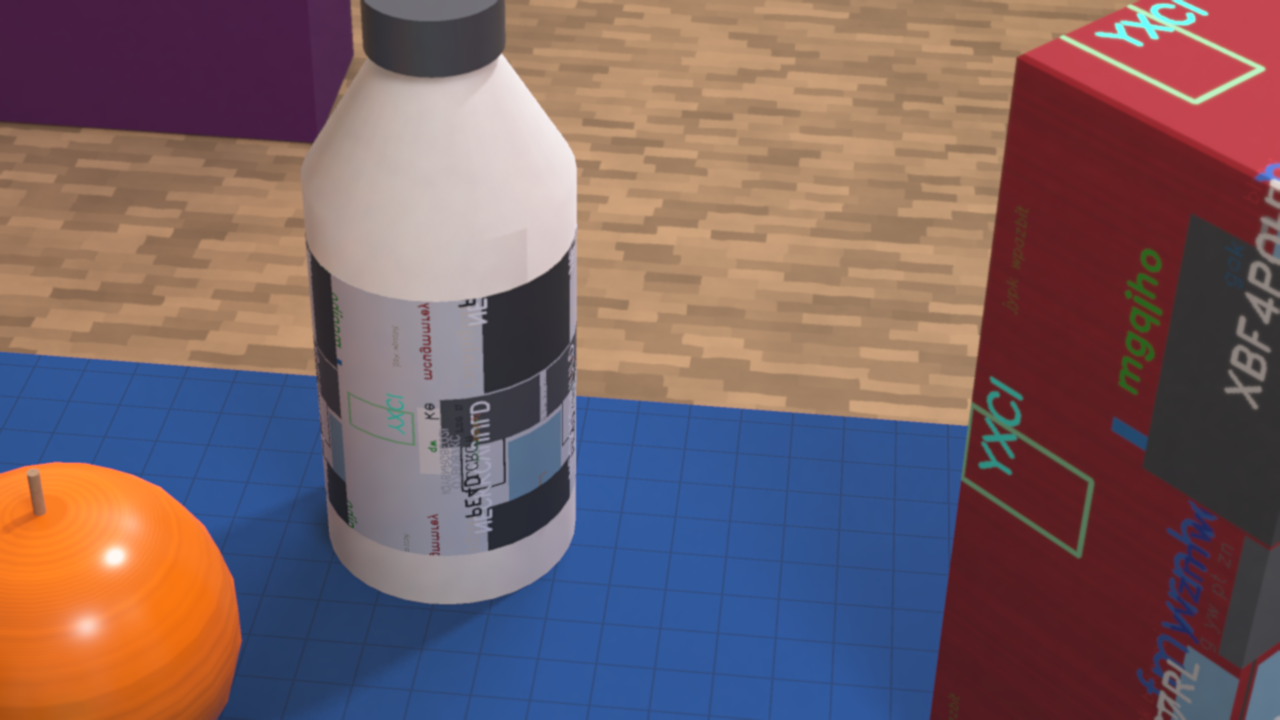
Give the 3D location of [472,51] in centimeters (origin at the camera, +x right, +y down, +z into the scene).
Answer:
(-3.4, -6.3, 47.3)

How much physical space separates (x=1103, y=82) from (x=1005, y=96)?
1692 millimetres

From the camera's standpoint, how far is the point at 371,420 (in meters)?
0.51

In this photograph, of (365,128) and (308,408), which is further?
(308,408)

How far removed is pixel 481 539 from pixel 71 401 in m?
0.13

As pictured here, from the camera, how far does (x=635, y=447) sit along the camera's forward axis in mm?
588

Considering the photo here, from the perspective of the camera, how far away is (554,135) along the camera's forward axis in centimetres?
50.0

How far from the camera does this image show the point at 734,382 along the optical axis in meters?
1.71

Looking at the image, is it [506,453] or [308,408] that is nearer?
[506,453]

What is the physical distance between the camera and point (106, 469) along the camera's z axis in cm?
48.0

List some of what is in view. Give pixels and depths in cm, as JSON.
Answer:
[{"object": "bottle", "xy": [443, 310], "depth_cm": 49.0}]

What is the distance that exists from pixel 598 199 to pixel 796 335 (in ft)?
0.79

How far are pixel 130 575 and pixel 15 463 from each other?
137mm

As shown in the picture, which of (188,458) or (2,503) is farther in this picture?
(188,458)

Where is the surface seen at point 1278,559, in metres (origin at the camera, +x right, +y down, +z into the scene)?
(0.110, 0.034, 0.399)

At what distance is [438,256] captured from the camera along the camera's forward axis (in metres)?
0.48

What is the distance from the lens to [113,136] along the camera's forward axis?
1968 millimetres

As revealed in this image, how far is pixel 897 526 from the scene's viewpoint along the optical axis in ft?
1.85
